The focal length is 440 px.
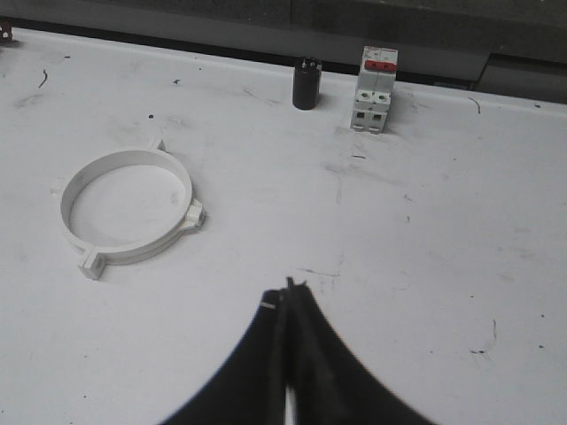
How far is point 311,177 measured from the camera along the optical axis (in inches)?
17.35

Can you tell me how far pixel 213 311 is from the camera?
0.353 m

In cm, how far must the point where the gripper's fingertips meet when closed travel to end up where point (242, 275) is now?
26.1

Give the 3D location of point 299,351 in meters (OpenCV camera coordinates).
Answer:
(0.004, 0.028, 0.083)

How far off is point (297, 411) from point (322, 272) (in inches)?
11.77

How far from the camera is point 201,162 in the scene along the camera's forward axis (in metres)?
0.450

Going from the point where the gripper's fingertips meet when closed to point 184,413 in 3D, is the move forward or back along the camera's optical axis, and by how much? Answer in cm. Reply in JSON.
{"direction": "back", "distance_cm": 5.3}

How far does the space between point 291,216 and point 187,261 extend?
0.104 metres

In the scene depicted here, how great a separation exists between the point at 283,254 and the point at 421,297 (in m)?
0.121

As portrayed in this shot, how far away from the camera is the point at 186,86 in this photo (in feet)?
1.708

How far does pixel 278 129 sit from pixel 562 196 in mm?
293

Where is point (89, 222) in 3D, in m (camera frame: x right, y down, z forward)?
(-0.175, 0.019, 0.401)

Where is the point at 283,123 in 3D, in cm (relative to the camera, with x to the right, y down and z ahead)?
(0.4, -8.8, 48.7)

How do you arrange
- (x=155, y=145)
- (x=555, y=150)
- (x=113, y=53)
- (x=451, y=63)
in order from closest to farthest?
(x=155, y=145) → (x=555, y=150) → (x=451, y=63) → (x=113, y=53)

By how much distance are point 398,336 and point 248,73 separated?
354 millimetres

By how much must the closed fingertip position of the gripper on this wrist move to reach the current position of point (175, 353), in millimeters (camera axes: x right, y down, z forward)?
(-82, 83, 216)

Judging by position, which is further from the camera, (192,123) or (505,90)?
(505,90)

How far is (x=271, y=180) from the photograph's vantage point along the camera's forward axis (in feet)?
1.435

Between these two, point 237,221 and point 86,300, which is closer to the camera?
point 86,300

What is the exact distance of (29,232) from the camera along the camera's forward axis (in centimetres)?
39.4

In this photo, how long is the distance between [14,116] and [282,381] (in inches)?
20.34

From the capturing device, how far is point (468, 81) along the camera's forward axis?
0.530 meters

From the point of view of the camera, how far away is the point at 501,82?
1.705ft

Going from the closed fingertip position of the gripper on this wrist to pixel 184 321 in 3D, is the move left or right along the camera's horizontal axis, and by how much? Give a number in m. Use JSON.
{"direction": "left", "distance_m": 0.079}

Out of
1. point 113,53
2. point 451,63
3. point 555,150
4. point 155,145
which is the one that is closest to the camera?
point 155,145

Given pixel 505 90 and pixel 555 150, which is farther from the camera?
pixel 505 90

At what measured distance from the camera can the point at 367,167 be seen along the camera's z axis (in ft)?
1.478
